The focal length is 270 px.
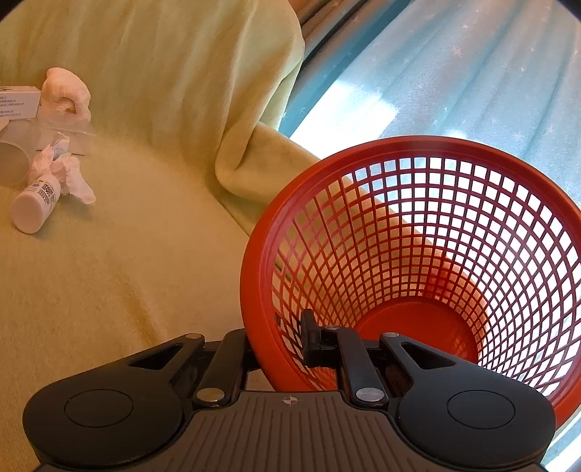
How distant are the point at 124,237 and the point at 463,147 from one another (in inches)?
10.69

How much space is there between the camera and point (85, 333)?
4.89 inches

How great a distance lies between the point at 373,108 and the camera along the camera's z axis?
467mm

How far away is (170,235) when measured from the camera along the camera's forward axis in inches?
10.96

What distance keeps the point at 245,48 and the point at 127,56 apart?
20.0cm

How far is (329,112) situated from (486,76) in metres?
0.367

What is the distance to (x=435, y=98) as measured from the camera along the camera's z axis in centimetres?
40.1

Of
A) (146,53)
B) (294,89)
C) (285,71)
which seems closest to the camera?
(146,53)

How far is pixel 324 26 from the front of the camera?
0.455 metres

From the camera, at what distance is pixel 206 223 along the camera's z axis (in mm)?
367

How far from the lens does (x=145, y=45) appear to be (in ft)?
0.874

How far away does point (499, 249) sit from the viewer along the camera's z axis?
0.153m

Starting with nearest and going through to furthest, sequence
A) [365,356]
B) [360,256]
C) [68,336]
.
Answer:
[365,356], [68,336], [360,256]

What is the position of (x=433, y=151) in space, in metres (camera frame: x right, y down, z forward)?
(0.081, -0.060, 0.136)

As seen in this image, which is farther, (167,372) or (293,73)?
(293,73)

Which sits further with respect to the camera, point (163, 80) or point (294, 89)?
point (294, 89)

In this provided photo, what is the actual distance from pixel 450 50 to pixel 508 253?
1.709ft

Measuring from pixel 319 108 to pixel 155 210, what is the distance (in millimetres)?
425

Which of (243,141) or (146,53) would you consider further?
(243,141)

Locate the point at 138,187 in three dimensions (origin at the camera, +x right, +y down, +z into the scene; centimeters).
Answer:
(-19.7, -8.6, 29.7)

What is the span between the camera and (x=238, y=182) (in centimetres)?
46.3

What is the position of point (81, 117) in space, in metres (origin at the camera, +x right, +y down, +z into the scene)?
(-0.278, -0.180, 0.239)

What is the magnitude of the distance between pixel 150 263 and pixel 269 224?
6.07 inches
